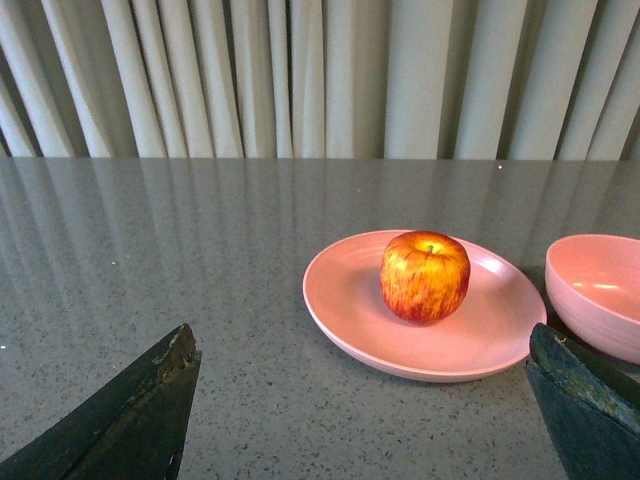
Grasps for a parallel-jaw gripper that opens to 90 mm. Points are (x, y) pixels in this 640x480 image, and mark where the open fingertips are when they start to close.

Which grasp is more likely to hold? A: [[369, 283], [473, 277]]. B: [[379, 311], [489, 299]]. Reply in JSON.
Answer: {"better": "A", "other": "slips"}

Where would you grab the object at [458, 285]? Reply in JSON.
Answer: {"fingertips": [[367, 271], [482, 290]]}

